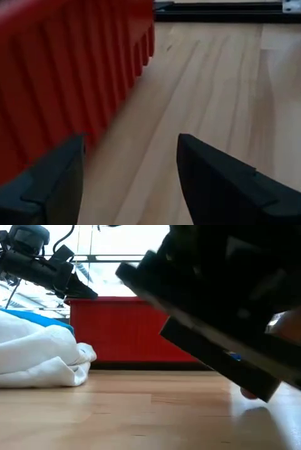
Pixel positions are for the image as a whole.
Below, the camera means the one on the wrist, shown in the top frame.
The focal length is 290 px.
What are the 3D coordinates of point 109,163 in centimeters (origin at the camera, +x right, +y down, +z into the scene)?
(-5.3, 6.4, 37.3)

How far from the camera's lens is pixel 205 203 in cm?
8.8

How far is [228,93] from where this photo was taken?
1.535ft

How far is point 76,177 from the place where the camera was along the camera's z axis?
0.279 ft

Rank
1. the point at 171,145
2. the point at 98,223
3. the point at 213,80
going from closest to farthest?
the point at 98,223
the point at 171,145
the point at 213,80

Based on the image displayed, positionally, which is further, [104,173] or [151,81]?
[151,81]

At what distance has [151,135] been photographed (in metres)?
0.409

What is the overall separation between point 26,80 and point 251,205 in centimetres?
17.8

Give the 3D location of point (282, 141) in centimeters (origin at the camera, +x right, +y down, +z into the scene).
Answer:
(15.9, 3.5, 38.2)

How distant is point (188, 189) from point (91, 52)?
0.213 meters

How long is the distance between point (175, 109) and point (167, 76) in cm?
9.6

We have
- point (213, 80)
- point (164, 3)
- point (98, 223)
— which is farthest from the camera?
point (164, 3)

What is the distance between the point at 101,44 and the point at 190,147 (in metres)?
0.227

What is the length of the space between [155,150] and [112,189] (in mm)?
79

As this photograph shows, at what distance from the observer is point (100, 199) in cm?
33.1

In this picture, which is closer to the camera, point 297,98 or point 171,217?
point 171,217

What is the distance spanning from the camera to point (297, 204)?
65mm

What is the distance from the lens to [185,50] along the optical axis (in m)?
0.587

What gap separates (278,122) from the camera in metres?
0.409

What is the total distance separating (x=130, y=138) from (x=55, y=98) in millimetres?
180

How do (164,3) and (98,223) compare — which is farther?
(164,3)

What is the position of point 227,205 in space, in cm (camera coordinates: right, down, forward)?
(1.9, 2.3, 7.7)

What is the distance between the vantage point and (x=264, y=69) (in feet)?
1.663
